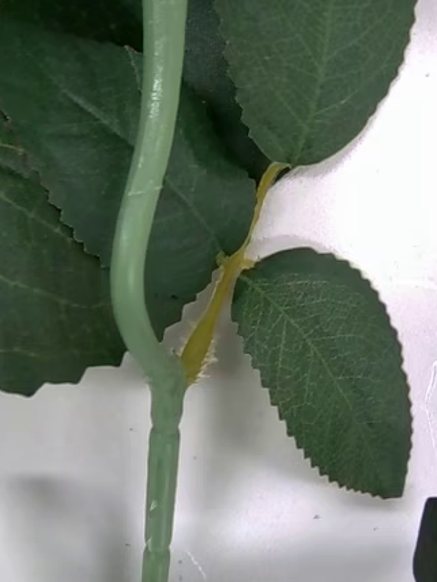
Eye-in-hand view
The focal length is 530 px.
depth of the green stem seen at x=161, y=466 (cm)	9.7
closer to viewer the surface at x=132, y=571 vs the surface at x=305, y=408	surface at x=305, y=408
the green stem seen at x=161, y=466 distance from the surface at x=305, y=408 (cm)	2.8
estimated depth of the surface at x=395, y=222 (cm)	10.3
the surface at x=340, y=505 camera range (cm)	12.0
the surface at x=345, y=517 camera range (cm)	12.0
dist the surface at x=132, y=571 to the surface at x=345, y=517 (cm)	5.0
